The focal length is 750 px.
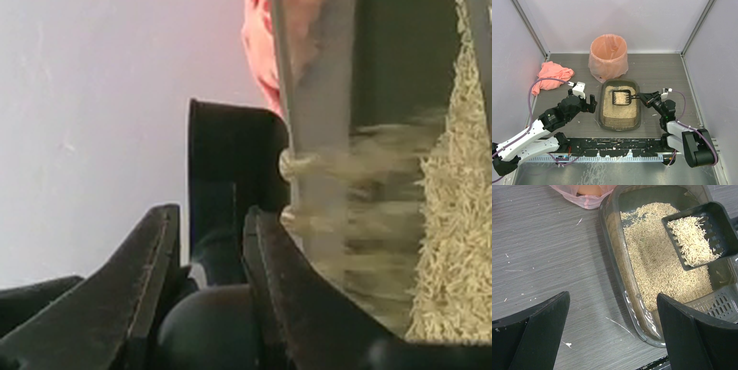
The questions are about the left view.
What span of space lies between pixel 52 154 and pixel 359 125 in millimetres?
564

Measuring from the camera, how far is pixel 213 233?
0.183 m

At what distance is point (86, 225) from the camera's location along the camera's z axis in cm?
86.3

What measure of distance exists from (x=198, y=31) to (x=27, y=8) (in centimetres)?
20.0

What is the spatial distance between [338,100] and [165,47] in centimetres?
54.7

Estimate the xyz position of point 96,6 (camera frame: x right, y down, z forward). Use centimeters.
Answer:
(-17.5, -20.9, 86.5)

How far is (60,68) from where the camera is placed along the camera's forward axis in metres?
0.859

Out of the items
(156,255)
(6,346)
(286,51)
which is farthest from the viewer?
(286,51)

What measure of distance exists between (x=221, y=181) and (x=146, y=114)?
696 millimetres

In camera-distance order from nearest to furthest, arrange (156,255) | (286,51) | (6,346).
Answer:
1. (6,346)
2. (156,255)
3. (286,51)

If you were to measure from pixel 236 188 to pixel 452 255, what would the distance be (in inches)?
7.58

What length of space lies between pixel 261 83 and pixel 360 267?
487mm

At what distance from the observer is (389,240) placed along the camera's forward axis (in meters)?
0.371

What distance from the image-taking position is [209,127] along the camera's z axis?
195 millimetres

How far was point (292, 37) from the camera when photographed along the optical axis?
0.350 metres

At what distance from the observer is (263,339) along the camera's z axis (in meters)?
0.087

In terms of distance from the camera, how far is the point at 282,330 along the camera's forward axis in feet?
0.283

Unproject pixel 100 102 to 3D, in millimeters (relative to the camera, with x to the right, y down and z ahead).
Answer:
(-169, -96, 865)

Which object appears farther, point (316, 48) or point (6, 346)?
point (316, 48)

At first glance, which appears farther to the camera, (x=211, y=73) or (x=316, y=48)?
(x=211, y=73)

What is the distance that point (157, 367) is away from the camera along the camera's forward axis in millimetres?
92

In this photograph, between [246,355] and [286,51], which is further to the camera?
[286,51]

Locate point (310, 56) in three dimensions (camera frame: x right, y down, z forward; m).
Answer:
(0.031, -0.061, 0.353)
